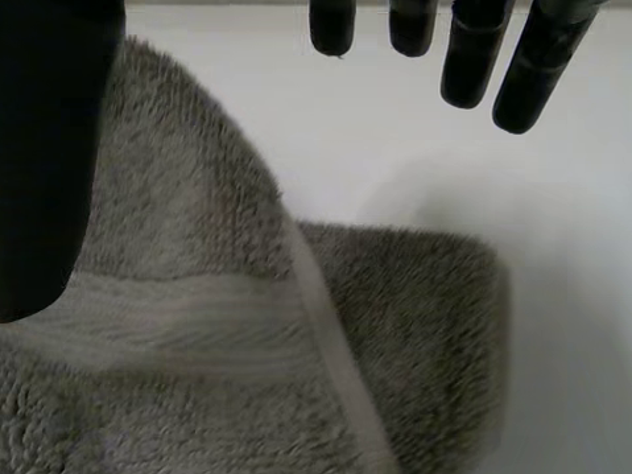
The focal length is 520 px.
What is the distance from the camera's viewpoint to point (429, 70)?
425mm

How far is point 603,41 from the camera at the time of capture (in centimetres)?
45.8

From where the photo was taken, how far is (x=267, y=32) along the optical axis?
0.592 meters

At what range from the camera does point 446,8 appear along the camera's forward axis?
61.8 centimetres

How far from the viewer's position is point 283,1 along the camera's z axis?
726 mm

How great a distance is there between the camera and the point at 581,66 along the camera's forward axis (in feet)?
1.339
